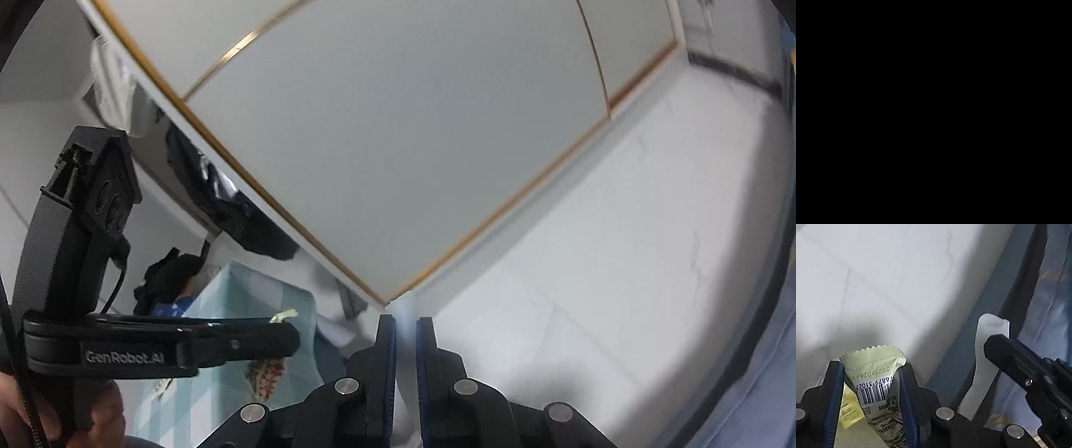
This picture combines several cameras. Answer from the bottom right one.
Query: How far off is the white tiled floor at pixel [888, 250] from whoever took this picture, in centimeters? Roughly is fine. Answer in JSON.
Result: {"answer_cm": 67}
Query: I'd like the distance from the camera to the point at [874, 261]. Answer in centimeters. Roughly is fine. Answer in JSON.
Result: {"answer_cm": 65}
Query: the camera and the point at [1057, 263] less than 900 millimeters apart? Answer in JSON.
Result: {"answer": true}
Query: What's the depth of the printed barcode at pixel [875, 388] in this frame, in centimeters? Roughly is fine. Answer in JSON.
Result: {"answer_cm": 11}
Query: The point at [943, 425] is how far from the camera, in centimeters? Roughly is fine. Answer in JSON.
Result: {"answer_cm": 8}
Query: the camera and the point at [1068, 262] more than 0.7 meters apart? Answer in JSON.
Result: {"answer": false}
